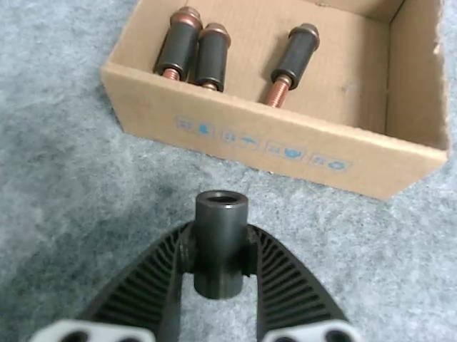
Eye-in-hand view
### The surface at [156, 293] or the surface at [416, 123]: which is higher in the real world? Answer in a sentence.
Of the surface at [156, 293] and the surface at [416, 123], the surface at [156, 293] is higher.

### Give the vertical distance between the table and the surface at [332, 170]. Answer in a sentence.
The surface at [332, 170] is 1.9cm above the table.

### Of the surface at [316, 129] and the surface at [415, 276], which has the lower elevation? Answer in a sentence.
The one that's lower is the surface at [415, 276].

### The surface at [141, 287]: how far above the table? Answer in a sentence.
The surface at [141, 287] is 6.3cm above the table.

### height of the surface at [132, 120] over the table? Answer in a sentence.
Measured up from the table, the surface at [132, 120] is at 1.7cm.

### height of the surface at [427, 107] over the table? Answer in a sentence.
Relative to the table, the height of the surface at [427, 107] is 3.8cm.

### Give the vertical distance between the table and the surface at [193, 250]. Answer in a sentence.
The surface at [193, 250] is 4.1cm above the table.

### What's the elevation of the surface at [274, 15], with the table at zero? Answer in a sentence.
Relative to the table, the height of the surface at [274, 15] is 0.0cm.

